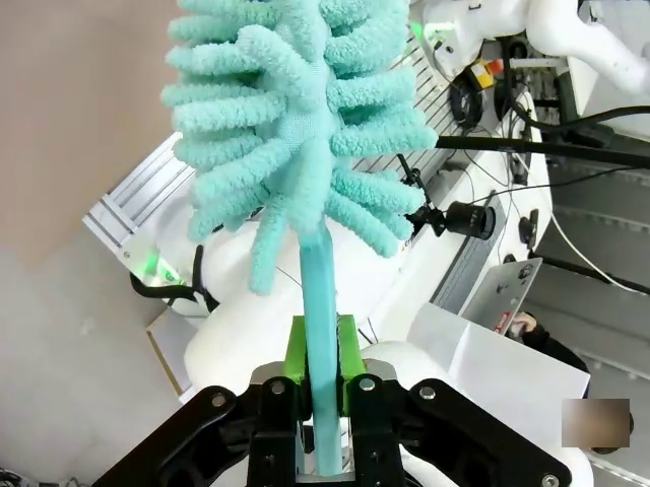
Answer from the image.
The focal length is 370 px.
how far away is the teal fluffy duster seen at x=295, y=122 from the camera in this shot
3 inches.

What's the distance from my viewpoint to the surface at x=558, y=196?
113 inches.

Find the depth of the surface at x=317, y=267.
4 inches.

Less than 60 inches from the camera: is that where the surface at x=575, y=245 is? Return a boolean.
False

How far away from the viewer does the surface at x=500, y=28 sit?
27 inches.

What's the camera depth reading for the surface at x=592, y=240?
95 inches.

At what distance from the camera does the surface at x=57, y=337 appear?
43 inches.

